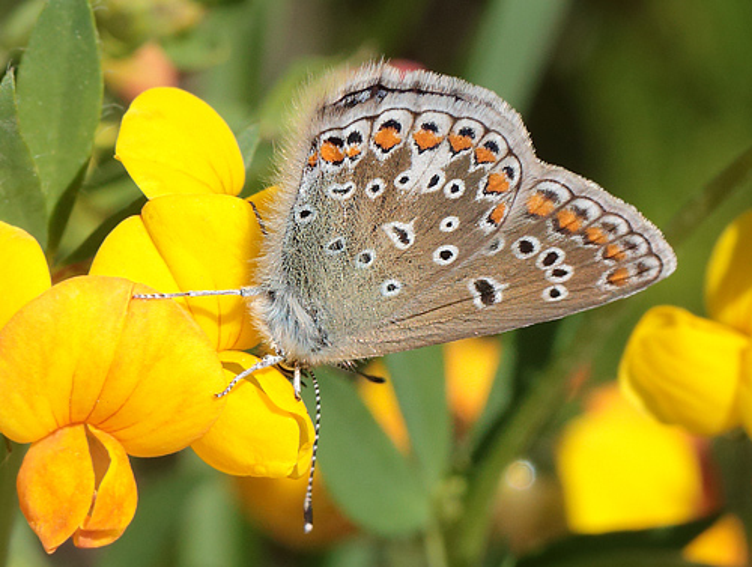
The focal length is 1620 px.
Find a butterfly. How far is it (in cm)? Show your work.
Pixel: (430, 226)
Edge pixels: (178, 294), (642, 217)
Size in the image = √((642 - 178)² + (294 - 217)²) = 470 px
True size ≈ 1.9 cm
Depth = focal length · true size / size in the image = 1620 · 1.9 / 470 = 6.5 cm
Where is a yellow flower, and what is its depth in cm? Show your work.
Pixel: (206, 259)
Edge pixels: (149, 90), (272, 476)
Size in the image = √((272 - 149)² + (476 - 90)²) = 405 px
True size ≈ 1.5 cm
Depth = focal length · true size / size in the image = 1620 · 1.5 / 405 = 6.0 cm
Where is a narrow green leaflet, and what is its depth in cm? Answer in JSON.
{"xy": [366, 465], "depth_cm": 7.4}
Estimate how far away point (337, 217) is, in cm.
6.7
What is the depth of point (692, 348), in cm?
6.9
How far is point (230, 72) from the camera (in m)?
0.095
